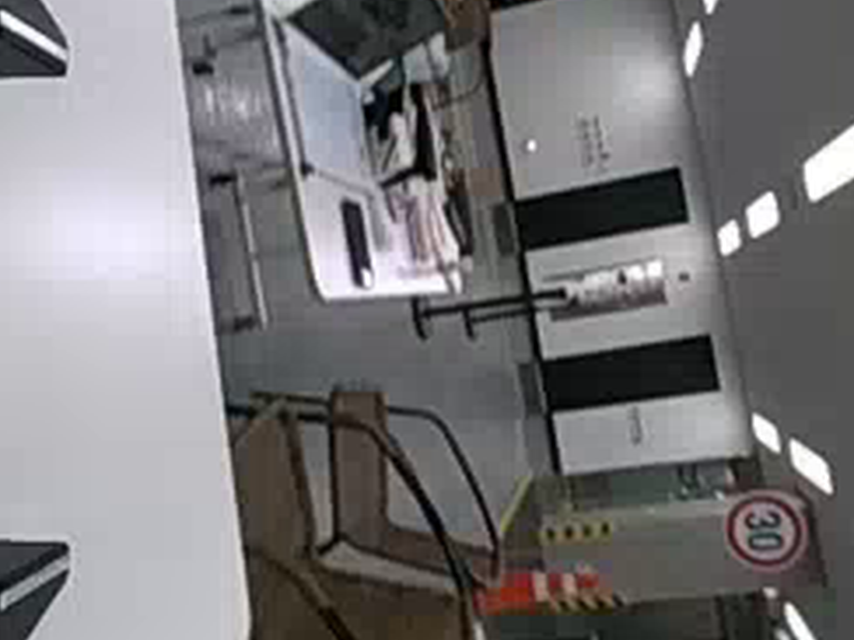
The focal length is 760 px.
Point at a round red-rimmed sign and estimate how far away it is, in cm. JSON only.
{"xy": [764, 519], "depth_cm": 441.3}
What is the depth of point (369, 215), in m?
1.496
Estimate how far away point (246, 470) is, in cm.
144.3
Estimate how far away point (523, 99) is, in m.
8.804
